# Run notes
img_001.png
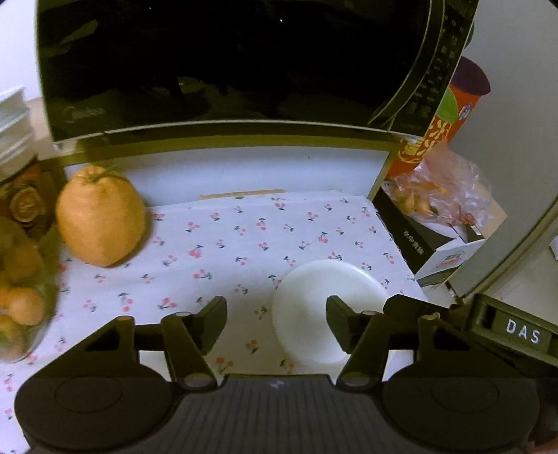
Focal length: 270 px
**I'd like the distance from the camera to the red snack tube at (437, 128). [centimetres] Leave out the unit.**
50.9

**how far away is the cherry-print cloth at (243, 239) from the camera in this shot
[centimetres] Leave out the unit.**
29.5

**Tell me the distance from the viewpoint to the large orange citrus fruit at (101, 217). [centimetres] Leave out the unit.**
19.0

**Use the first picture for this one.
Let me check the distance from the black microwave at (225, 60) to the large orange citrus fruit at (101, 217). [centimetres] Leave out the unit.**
16.6

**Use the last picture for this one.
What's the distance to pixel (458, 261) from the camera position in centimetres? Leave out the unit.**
58.7

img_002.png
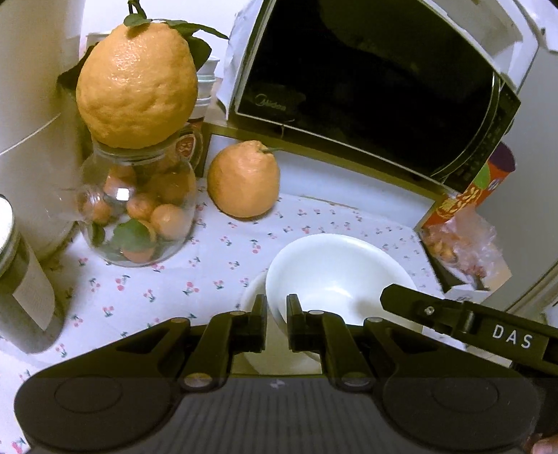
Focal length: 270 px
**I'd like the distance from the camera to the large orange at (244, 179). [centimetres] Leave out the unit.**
30.2

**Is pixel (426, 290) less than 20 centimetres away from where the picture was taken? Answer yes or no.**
No

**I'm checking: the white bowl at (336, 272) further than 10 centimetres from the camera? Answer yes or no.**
Yes

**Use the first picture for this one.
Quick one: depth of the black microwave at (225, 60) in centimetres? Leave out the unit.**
18.2

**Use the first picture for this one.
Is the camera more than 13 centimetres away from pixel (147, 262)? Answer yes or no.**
Yes

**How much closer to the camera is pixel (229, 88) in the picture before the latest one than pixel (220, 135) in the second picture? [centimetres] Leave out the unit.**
16.5

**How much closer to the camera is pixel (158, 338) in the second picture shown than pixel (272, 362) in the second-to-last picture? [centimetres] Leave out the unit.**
13.2

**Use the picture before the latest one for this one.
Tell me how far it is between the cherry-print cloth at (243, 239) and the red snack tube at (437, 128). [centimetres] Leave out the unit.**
51.9

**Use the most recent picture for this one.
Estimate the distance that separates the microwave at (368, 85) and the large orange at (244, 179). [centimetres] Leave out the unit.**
19.4

